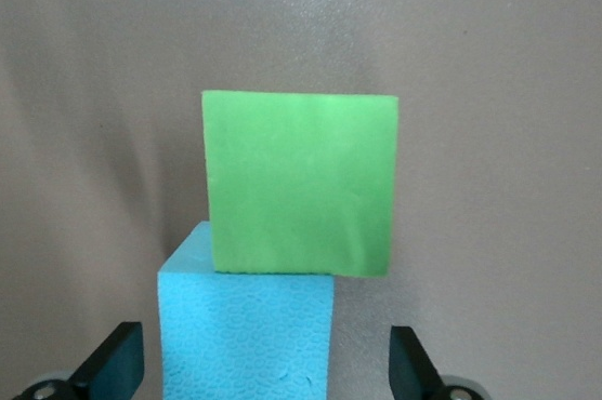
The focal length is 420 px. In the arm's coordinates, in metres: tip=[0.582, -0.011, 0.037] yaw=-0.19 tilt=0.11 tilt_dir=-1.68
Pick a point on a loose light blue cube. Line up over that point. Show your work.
Loose light blue cube: at (247, 346)
Spot straight below the gripper: (267, 346)
Offset right in the picture ~ -0.005 m
Offset up in the picture ~ 0.011 m
Picture right, in the arm's axes = (cos(yaw), sin(yaw)) = (cos(-0.19), sin(-0.19)) = (0.982, -0.189)
Picture up, in the arm's axes = (-sin(yaw), cos(yaw)) = (0.189, 0.982)
Move = offset right * picture right + offset up * picture up = -0.005 * (0.982, -0.189) + 0.011 * (0.189, 0.982) = (-0.003, 0.012) m
Target = tip + move = (0.582, -0.011) + (-0.003, 0.012) = (0.579, 0.001) m
Length of the move = sqrt((-0.003)**2 + 0.012**2) = 0.012 m
Already lined up (within 0.02 m)? 0.012 < 0.02, so yes
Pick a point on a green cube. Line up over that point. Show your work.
Green cube: at (300, 184)
Spot straight below the gripper: (267, 346)
Offset right in the picture ~ 0.014 m
Offset up in the picture ~ 0.068 m
Picture right, in the arm's axes = (cos(yaw), sin(yaw)) = (cos(-0.19), sin(-0.19)) = (0.982, -0.189)
Picture up, in the arm's axes = (-sin(yaw), cos(yaw)) = (0.189, 0.982)
Move = offset right * picture right + offset up * picture up = 0.014 * (0.982, -0.189) + 0.068 * (0.189, 0.982) = (0.027, 0.064) m
Target = tip + move = (0.582, -0.011) + (0.027, 0.064) = (0.609, 0.053) m
Length of the move = sqrt(0.027**2 + 0.064**2) = 0.069 m
Already lined up (within 0.02 m)? 0.069 >= 0.02, so no
